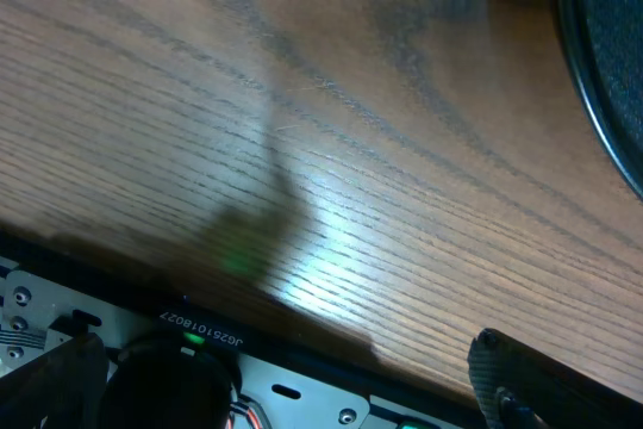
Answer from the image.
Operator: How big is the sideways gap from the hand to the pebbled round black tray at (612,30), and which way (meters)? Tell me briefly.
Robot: About 0.129 m right, I think.
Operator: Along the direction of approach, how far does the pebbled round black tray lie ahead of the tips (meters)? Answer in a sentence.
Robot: That'd be 0.099 m.
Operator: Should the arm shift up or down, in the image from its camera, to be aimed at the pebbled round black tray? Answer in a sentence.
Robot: That's a move up.
